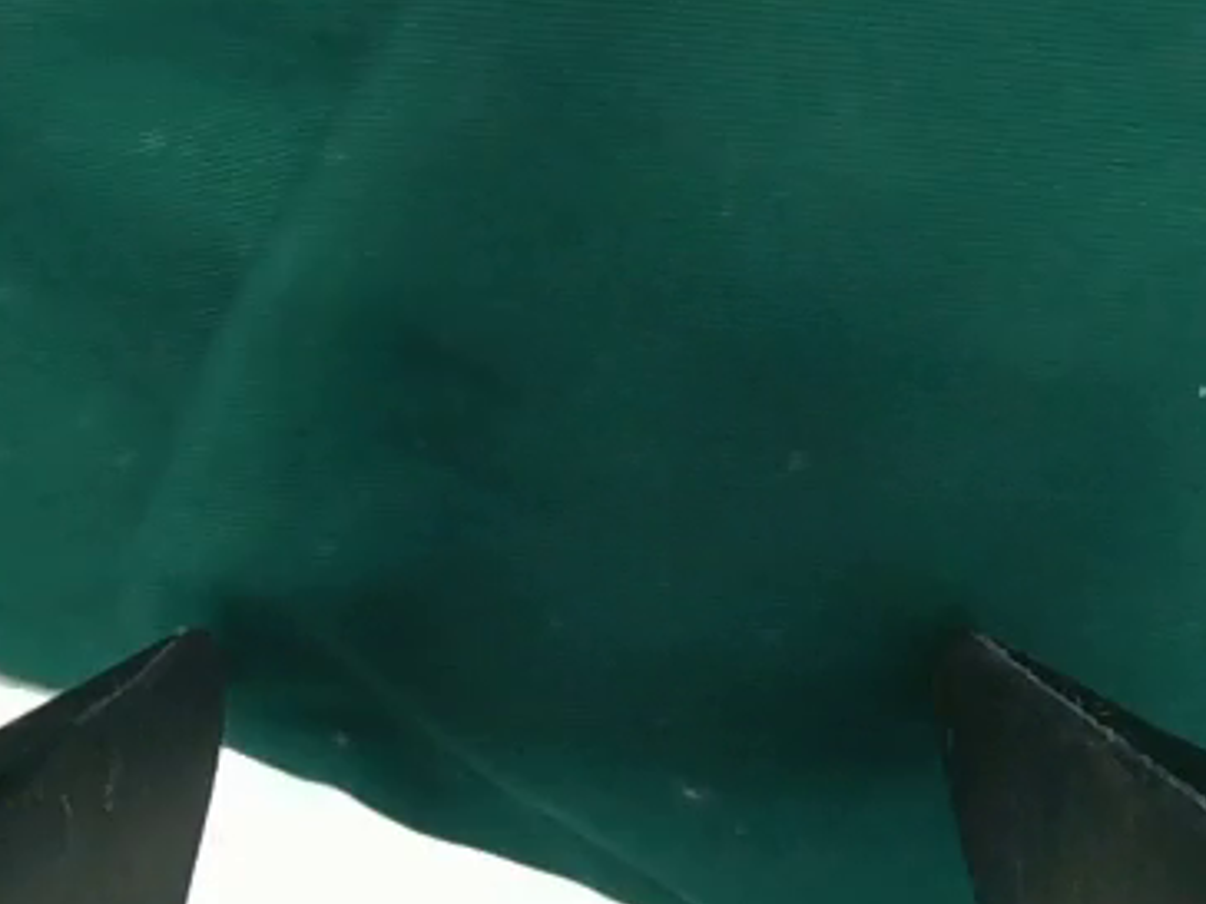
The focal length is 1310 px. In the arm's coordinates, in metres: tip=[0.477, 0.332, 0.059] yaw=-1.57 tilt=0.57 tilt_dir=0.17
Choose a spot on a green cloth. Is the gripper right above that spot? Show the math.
Green cloth: pixel (568, 216)
Spot straight below the gripper: (593, 609)
Gap right in the picture ≈ -0.002 m
Gap up in the picture ≈ 0.050 m
Picture right, in the arm's axes = (cos(yaw), sin(yaw)) = (cos(-1.57), sin(-1.57)) = (0.001, -1.000)
Picture up, in the arm's axes = (-sin(yaw), cos(yaw)) = (1.000, 0.001)
Move = gap right × picture right + gap up × picture up = -0.002 × (0.001, -1.000) + 0.050 × (1.000, 0.001) = (0.050, 0.002) m
New position = tip + move = (0.477, 0.332) + (0.050, 0.002) = (0.527, 0.334) m
Length of the move = √(0.050² + 0.002²) = 0.050 m
Lined up (within 0.02 m)? 0.050 ≥ 0.02, so no
